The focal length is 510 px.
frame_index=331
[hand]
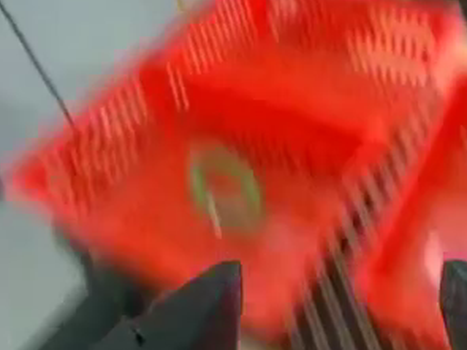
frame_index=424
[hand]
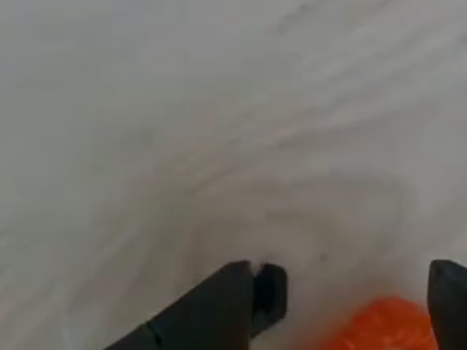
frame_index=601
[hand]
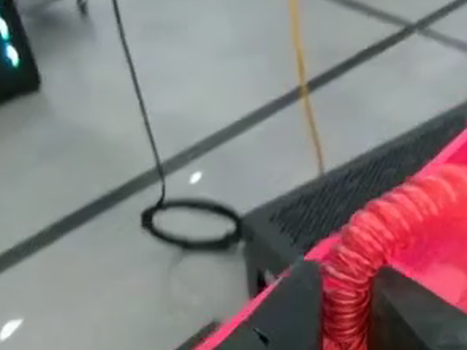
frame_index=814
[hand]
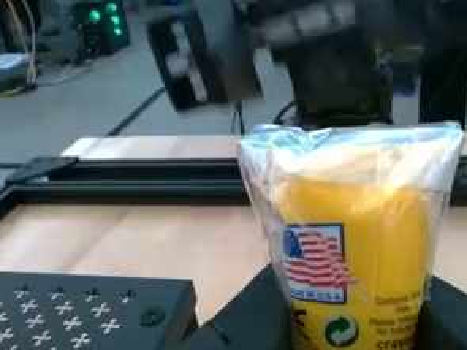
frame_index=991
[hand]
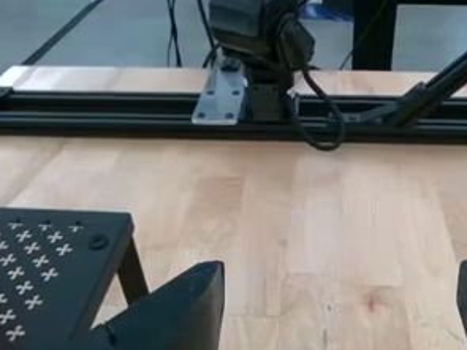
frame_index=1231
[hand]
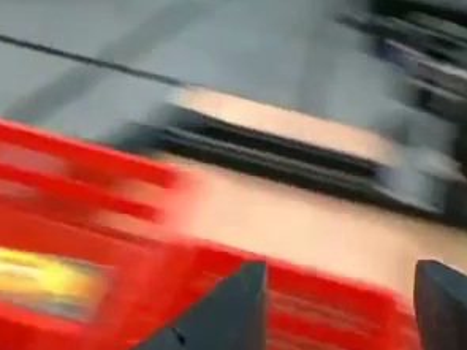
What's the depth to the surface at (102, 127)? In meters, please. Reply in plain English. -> Depth: 2.223 meters.
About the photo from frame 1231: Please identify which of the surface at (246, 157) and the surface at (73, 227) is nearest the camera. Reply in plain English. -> The surface at (73, 227) is nearer.
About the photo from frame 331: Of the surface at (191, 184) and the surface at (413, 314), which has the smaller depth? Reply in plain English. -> the surface at (413, 314)
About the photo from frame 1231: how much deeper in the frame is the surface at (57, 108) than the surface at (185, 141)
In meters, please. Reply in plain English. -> 1.684 meters behind.
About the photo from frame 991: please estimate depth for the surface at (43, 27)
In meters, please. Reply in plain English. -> Looks like 3.245 meters.
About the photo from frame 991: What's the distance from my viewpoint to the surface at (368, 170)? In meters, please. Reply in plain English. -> That's 0.504 meters.
